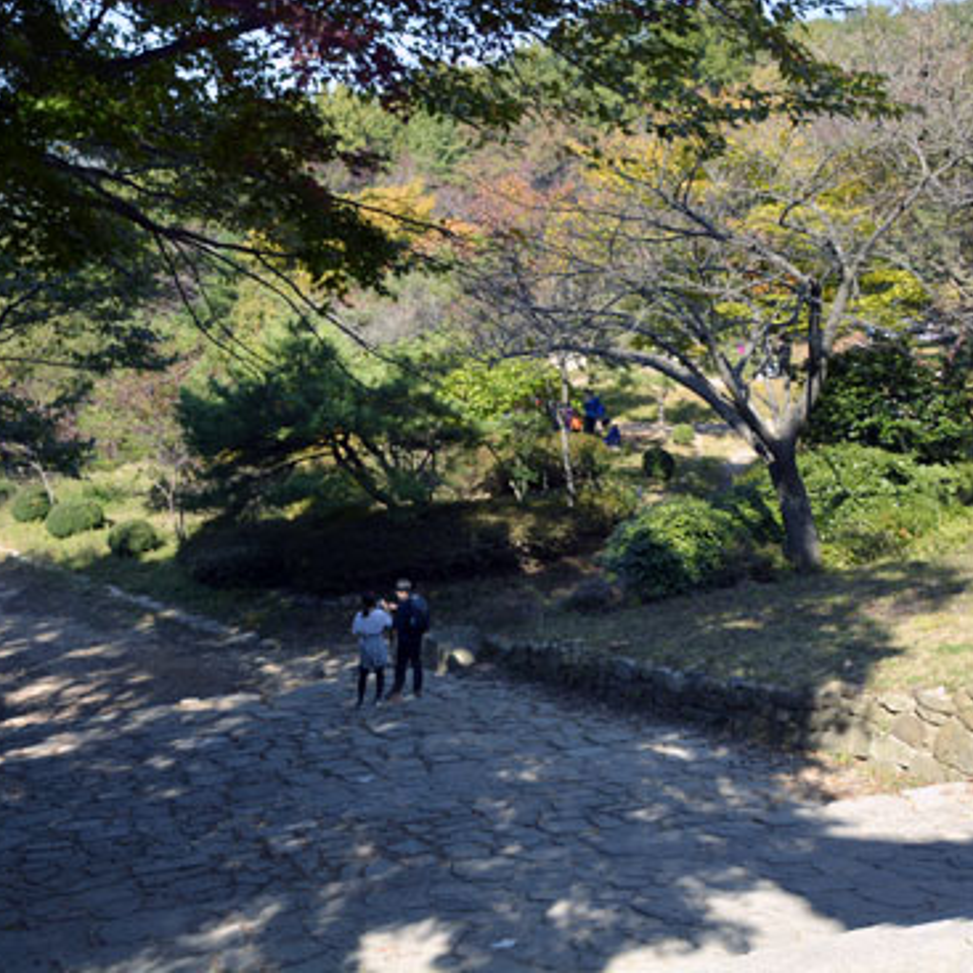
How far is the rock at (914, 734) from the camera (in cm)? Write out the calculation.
Edge pixels: (891, 734), (933, 734)
Real span ≈ 33.4 cm
Span in the image = 933 - 891 = 42 px
Focal length ≈ 1080 px
Distance from the camera = focal length · real span / span in the image = 1080 · 33.4 / 42 = 858.9 cm
